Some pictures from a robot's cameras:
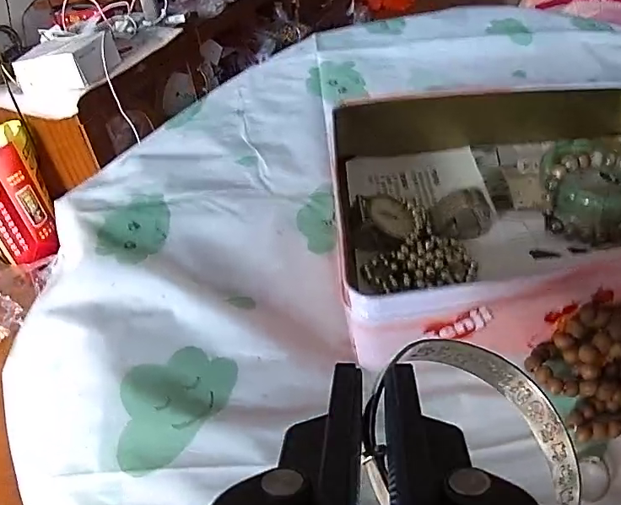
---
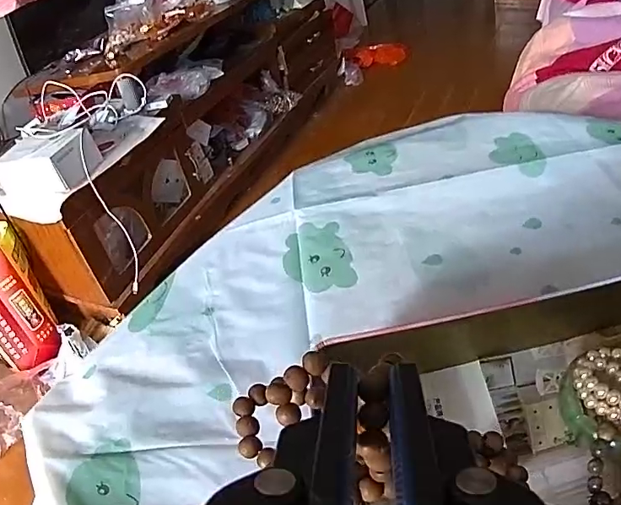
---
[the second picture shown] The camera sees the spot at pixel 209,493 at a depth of 23.5 cm.
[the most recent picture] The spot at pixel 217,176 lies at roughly 149.2 cm from the camera.
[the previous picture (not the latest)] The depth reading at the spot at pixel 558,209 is 25.2 cm.
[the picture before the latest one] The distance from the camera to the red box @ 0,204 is 110.5 cm.
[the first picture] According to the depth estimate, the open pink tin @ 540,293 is 18.4 cm from the camera.
